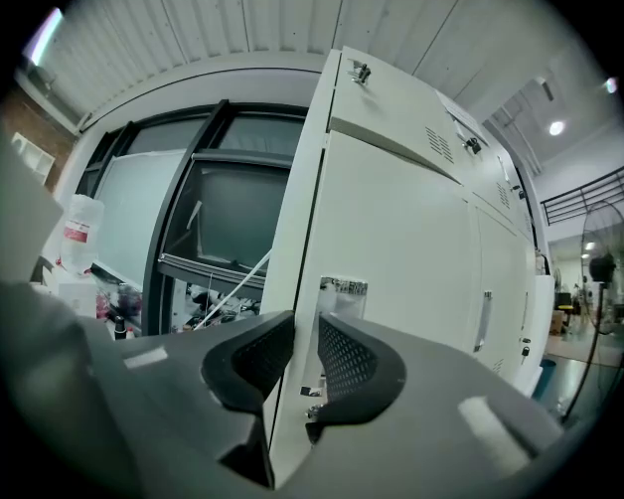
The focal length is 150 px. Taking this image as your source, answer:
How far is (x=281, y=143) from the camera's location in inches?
42.10

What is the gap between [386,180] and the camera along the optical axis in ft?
0.50

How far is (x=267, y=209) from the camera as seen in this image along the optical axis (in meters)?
0.98

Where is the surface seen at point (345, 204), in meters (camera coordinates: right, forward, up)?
(0.033, 0.143, 0.045)

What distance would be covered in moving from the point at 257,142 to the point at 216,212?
682mm

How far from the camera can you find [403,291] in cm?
14.5

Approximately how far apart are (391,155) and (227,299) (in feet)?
2.06

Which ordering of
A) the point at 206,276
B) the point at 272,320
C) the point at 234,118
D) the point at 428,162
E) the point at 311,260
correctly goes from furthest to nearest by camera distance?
1. the point at 234,118
2. the point at 206,276
3. the point at 428,162
4. the point at 311,260
5. the point at 272,320

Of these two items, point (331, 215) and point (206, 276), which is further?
point (206, 276)

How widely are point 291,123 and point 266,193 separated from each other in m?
0.77

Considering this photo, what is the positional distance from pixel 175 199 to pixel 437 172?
1.29m

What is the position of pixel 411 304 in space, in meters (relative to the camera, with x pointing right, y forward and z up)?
(0.111, 0.145, -0.062)

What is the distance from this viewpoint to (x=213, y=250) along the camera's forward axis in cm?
100.0

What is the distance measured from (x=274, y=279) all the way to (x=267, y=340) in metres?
0.06

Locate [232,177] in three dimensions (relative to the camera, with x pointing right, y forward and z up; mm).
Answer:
(-582, 948, 522)

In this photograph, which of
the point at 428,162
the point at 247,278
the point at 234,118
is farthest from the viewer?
the point at 234,118

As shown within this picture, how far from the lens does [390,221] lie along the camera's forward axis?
0.15 m

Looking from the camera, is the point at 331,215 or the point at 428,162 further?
the point at 428,162

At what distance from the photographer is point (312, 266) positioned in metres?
0.13

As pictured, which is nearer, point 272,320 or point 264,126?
point 272,320

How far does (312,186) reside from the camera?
147 mm

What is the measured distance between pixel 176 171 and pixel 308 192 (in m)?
1.24

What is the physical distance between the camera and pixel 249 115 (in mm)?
1058
